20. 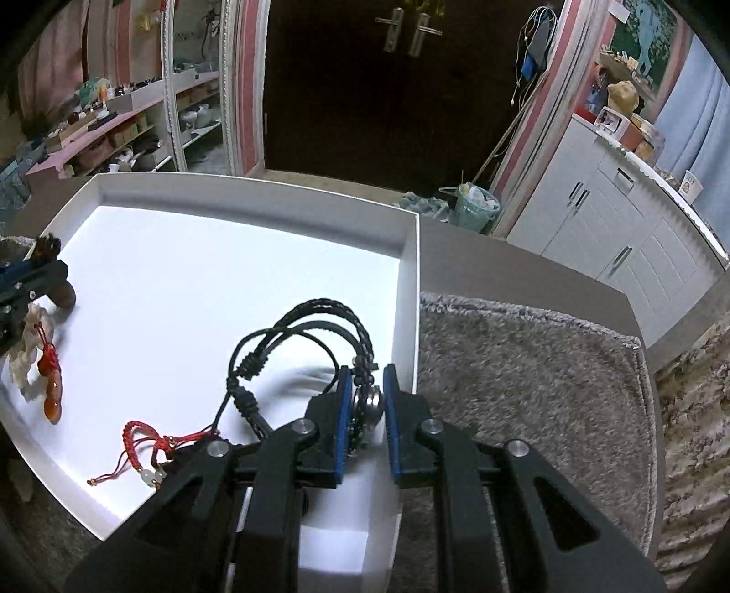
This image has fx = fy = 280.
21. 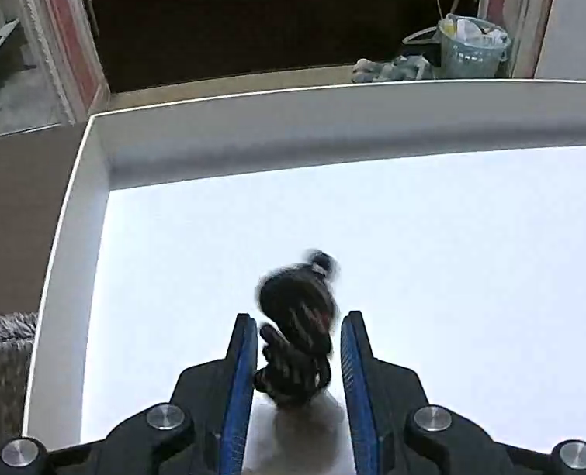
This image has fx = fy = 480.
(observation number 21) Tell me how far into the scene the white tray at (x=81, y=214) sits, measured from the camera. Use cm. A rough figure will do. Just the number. 17
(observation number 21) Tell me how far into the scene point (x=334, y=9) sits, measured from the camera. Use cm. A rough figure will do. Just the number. 158
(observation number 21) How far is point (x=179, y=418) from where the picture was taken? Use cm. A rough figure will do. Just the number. 8
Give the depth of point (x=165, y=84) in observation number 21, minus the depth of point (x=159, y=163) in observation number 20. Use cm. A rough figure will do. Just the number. 62
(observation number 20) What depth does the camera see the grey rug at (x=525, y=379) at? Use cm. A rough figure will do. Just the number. 17
